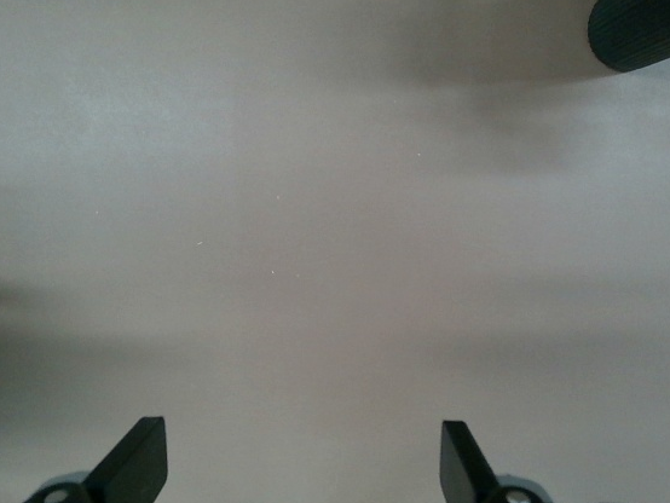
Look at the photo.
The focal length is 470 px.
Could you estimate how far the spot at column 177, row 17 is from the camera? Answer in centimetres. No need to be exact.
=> 53 centimetres.
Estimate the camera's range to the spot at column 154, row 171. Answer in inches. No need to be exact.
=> 22 inches.
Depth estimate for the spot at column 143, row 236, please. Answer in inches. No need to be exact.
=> 23 inches.
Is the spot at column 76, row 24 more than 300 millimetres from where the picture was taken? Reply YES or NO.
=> YES.
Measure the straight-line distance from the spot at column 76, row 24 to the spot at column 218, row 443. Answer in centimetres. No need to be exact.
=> 54 centimetres.
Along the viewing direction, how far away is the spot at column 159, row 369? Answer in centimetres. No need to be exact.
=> 60 centimetres.
